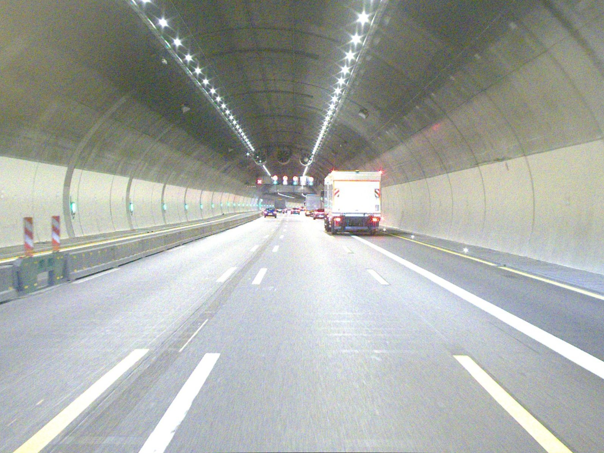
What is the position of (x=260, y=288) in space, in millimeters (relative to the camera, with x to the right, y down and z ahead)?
(-755, 1127, 23619)

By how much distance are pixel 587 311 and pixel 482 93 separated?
21.6m

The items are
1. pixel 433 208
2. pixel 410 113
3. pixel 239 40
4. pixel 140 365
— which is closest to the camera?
pixel 140 365

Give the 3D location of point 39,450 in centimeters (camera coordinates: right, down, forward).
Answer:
(-164, 139, 807)

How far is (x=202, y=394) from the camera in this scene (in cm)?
1051

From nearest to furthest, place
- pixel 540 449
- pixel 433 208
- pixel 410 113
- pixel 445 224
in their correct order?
1. pixel 540 449
2. pixel 410 113
3. pixel 445 224
4. pixel 433 208

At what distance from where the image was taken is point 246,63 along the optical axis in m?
60.1

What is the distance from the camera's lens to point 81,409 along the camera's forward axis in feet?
31.7

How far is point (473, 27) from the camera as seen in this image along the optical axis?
33.0 m

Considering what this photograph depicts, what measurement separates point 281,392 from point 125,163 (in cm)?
5647

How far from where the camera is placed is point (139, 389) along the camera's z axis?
1083cm

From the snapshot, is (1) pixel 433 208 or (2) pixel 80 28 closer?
(2) pixel 80 28

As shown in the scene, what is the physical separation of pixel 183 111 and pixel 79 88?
81.0 ft

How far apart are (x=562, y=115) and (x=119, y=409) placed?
24.3m

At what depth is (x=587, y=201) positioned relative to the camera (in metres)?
32.2

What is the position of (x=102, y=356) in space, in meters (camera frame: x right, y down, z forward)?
(-2.02, 1.30, 13.11)

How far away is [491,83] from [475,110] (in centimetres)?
596

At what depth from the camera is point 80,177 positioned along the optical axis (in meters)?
55.3

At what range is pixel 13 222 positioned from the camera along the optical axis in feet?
141

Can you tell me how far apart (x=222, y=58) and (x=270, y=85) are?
16.1 metres

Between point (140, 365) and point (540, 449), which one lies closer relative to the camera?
point (540, 449)

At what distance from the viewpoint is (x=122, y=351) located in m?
13.6

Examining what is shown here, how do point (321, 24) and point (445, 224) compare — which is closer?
point (321, 24)
